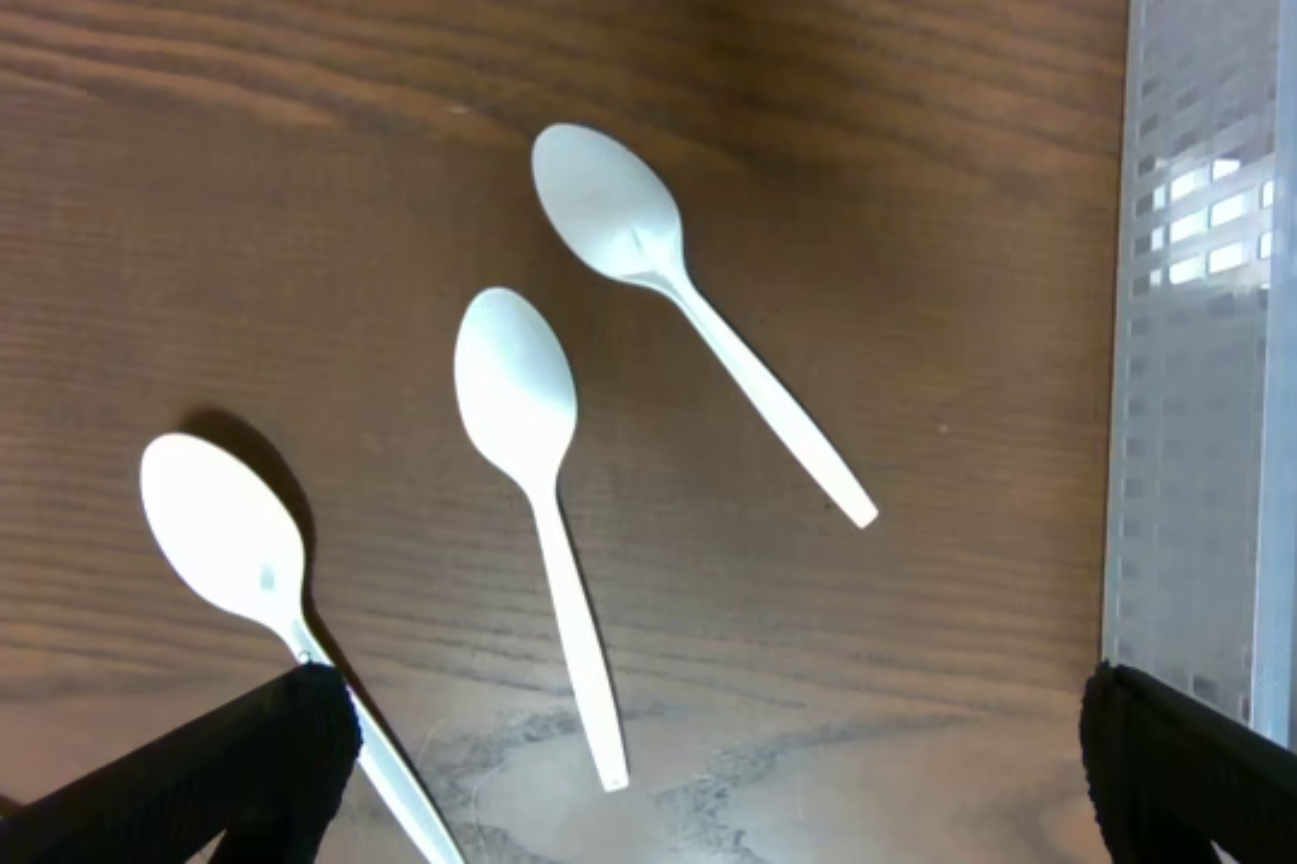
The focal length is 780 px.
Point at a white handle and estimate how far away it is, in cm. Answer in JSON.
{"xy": [571, 607], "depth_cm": 25.7}
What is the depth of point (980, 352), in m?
0.270
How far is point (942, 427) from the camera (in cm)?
26.9
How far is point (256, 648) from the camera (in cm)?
24.8
